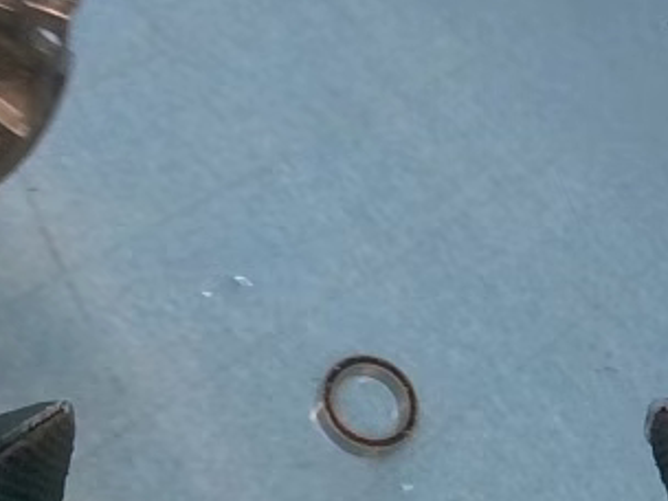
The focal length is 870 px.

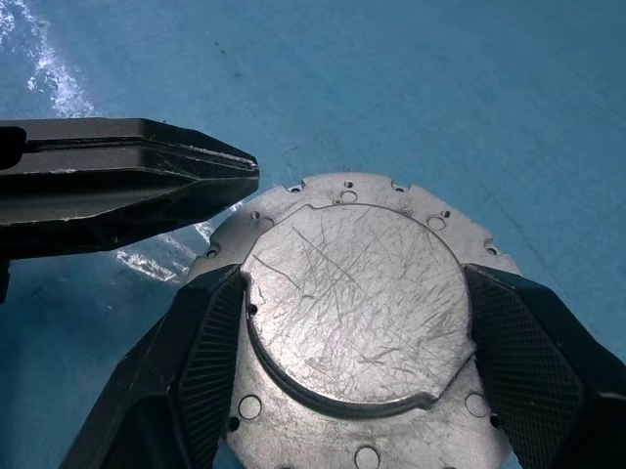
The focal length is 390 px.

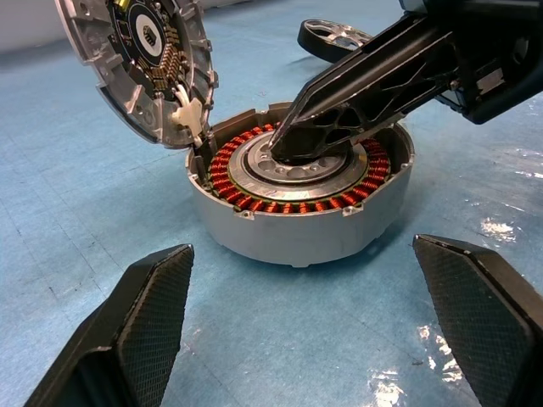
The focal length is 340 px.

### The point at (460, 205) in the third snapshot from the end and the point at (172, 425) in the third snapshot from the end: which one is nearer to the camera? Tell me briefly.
The point at (172, 425) in the third snapshot from the end.

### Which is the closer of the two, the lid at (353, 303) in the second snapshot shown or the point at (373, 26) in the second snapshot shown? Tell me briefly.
Should be the lid at (353, 303) in the second snapshot shown.

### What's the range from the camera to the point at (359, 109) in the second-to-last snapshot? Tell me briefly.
The depth is 7.7 in.

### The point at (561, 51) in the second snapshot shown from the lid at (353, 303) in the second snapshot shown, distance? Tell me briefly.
Close to 9.7 in.

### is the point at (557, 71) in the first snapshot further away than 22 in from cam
No

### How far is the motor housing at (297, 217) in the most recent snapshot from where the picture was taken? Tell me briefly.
That's 4.3 in.

